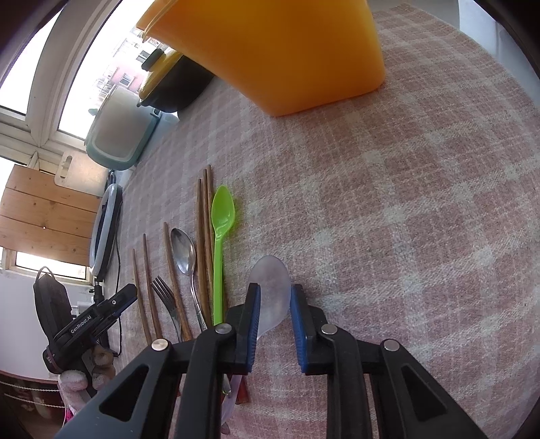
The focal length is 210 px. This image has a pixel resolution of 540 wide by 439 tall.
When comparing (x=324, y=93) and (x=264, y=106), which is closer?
(x=324, y=93)

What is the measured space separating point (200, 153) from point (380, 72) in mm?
204

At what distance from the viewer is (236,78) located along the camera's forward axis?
11.6 centimetres

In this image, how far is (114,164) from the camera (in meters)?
0.336

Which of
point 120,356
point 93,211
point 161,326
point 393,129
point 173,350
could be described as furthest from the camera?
point 93,211

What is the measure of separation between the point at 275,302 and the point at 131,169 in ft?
1.569

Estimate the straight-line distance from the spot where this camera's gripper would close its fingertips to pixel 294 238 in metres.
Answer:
0.037

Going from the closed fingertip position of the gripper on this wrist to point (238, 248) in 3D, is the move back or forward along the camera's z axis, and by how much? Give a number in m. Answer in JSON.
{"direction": "forward", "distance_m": 0.029}

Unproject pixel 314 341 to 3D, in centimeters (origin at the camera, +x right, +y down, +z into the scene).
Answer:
(1.6, 4.1, 7.1)

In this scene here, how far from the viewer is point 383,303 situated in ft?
0.314

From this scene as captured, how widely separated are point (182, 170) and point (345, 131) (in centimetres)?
20.0

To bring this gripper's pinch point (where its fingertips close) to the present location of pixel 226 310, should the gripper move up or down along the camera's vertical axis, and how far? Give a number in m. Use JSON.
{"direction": "down", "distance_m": 0.021}

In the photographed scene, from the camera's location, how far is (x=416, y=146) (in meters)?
0.097

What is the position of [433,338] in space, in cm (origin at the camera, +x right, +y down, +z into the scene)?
(8.6, 5.5, 7.4)

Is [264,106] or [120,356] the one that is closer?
[264,106]

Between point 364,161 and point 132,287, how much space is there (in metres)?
0.286

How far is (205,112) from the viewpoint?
24.2cm

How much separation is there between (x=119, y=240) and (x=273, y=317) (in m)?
0.391

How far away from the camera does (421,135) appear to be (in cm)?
9.6

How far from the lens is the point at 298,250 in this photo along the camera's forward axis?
13.1 centimetres

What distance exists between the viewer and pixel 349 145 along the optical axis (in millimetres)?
123

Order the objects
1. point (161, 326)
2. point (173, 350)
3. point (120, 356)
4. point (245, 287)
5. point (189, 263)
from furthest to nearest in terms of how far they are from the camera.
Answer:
point (120, 356)
point (161, 326)
point (189, 263)
point (245, 287)
point (173, 350)

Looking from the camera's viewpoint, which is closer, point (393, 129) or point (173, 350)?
point (173, 350)

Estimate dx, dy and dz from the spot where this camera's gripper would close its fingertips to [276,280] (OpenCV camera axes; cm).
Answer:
(0.2, -0.7, 0.3)

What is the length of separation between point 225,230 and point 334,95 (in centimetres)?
13.5

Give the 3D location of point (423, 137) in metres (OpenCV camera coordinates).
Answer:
(0.096, -0.062, 0.095)

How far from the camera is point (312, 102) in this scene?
0.137 meters
